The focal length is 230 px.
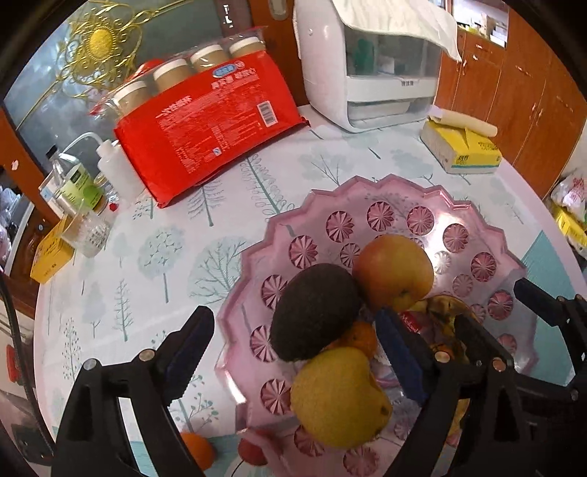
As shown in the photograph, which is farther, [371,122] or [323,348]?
[371,122]

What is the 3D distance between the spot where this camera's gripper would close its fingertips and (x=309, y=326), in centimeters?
1.9

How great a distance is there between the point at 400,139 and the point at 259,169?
0.838 feet

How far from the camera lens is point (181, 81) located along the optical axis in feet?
0.736

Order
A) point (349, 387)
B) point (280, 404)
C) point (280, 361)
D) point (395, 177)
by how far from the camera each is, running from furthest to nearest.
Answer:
point (395, 177) > point (280, 361) > point (280, 404) > point (349, 387)

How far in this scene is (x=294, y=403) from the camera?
119 mm

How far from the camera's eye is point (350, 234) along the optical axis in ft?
0.685

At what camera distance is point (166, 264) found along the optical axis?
0.861ft

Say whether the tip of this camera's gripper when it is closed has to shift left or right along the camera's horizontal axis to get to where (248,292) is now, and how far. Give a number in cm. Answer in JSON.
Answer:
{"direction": "left", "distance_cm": 3.2}

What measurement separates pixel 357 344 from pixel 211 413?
0.155 m

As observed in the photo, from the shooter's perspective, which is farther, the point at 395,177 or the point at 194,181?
the point at 194,181

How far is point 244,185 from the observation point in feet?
1.037

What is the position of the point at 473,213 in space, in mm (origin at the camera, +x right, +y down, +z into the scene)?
(179, -35, 168)

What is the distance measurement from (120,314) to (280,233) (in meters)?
0.249

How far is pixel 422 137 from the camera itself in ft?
1.057

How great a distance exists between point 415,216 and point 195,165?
29.0 centimetres

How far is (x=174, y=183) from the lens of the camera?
285mm

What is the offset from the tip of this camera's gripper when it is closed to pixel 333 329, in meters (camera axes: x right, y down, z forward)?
(0.027, 0.017, 0.008)

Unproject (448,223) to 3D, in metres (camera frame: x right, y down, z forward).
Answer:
(0.156, -0.025, 0.186)

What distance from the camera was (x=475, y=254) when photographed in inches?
6.68

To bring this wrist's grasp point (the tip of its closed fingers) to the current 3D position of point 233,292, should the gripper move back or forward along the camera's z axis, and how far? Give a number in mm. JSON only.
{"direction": "forward", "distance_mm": 27}

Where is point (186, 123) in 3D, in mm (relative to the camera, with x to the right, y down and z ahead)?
(-145, -173, 251)

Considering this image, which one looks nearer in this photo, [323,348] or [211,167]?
[323,348]

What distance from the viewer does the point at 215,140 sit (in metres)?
0.287

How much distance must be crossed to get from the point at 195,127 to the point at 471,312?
388mm

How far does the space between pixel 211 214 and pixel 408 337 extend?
27.8 centimetres

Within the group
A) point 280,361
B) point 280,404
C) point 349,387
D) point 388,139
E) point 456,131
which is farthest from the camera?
point 388,139
